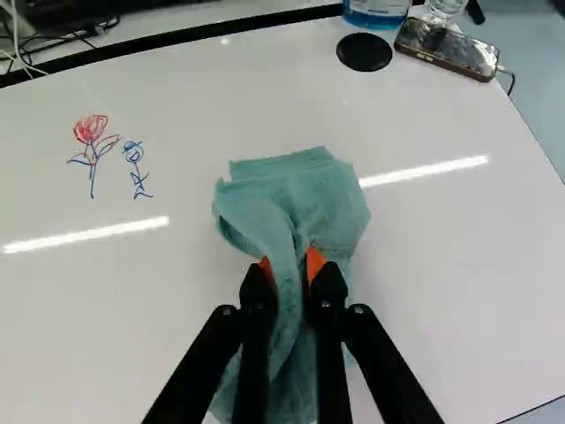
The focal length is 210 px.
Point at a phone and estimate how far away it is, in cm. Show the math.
Pixel: (448, 48)
Endpoints: (399, 31), (496, 67)
Apparent size = sqrt((496 - 399)**2 + (67 - 31)**2) = 103 px
Actual size ~ 16.2 cm
Distance from the camera = focal length * actual size / apparent size = 210 * 16.2 / 103 = 33.0 cm
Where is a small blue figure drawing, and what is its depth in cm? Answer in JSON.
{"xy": [134, 158], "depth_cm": 28.9}
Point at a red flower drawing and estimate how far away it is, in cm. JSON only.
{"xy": [91, 130], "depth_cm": 30.3}
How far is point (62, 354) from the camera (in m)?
0.217
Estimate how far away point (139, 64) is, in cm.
33.9
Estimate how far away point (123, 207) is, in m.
0.268
